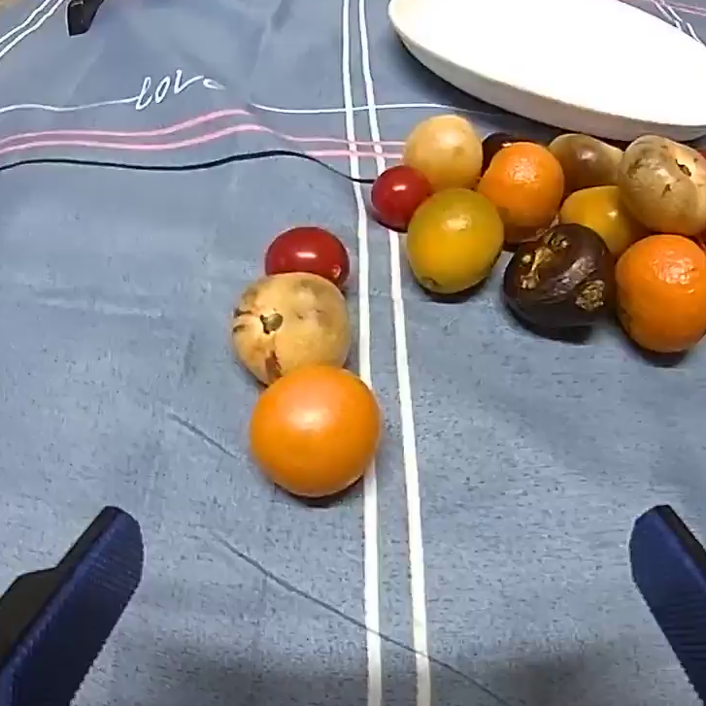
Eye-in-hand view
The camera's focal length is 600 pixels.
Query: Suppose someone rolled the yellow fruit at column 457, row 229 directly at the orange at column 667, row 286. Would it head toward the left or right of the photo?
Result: right
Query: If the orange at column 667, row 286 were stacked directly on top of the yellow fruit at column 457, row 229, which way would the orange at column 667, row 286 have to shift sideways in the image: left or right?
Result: left
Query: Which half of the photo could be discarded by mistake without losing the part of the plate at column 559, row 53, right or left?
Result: left
